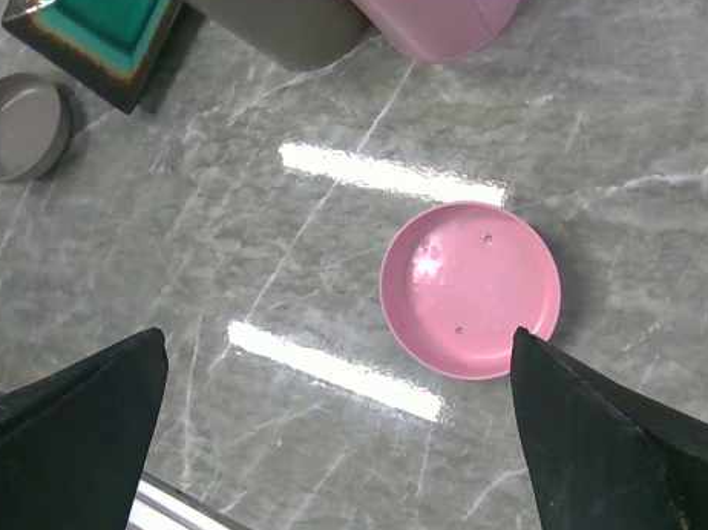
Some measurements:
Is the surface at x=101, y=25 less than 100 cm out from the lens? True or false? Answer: True
